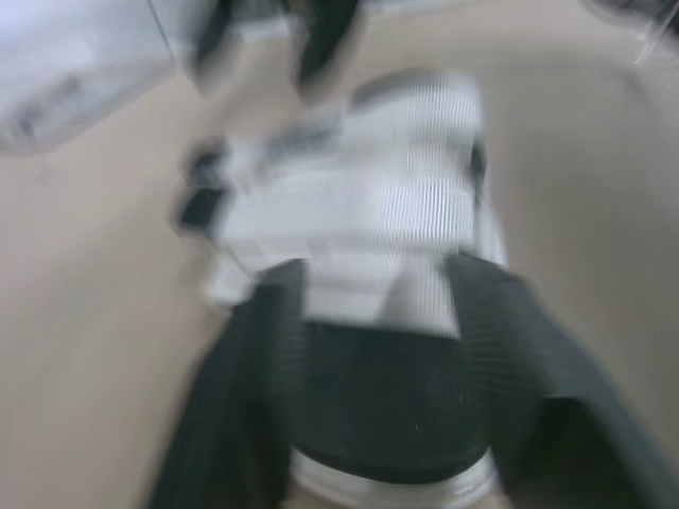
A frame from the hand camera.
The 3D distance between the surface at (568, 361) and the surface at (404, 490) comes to 6.7 cm.
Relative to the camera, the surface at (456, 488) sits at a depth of 10.5 cm.
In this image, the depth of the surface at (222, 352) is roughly 6.7 cm.
